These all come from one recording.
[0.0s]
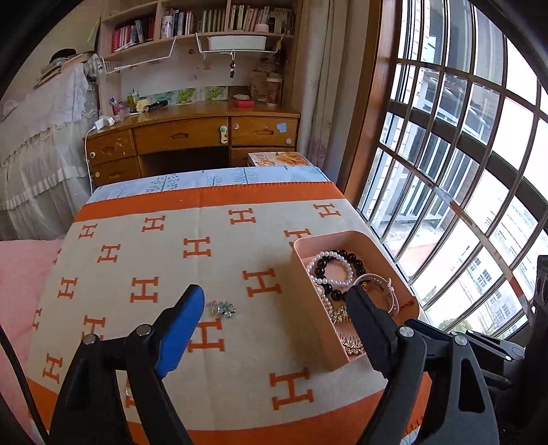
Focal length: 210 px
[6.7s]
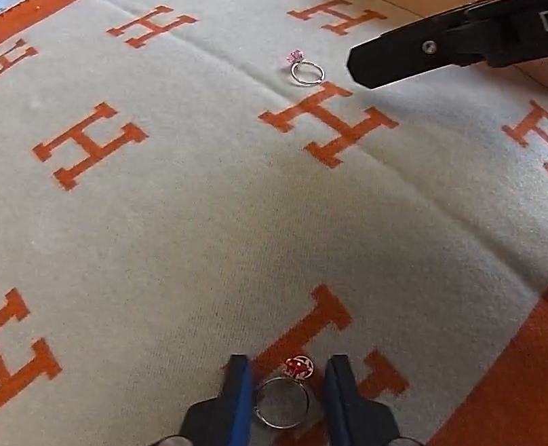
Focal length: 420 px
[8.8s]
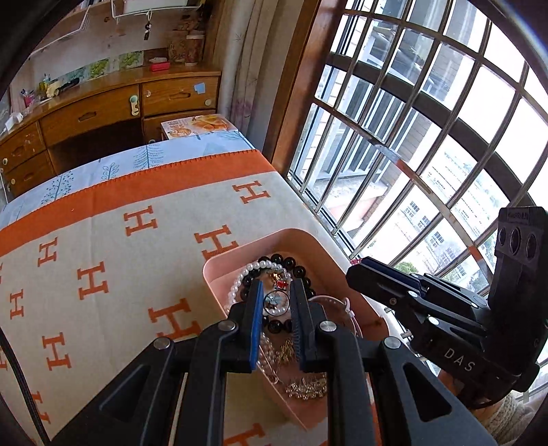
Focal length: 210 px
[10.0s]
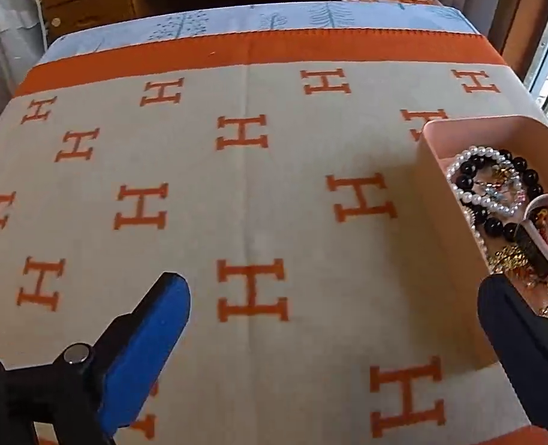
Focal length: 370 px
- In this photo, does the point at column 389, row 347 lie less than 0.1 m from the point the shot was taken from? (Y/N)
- N.
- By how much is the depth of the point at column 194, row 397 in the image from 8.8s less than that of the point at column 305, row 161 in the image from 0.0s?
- 0.821 m.
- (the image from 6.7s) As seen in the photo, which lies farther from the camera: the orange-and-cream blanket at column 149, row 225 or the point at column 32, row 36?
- The point at column 32, row 36.
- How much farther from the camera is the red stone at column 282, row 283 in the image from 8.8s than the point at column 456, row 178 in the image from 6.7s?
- 0.064 m.
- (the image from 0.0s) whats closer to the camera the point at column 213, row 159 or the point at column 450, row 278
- The point at column 450, row 278.
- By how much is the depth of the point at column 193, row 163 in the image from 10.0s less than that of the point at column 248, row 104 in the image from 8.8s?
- 0.511 m.
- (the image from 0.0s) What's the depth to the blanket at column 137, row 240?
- 0.324 m.
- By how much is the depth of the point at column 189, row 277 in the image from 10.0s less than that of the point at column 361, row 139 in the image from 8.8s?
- 0.316 m.
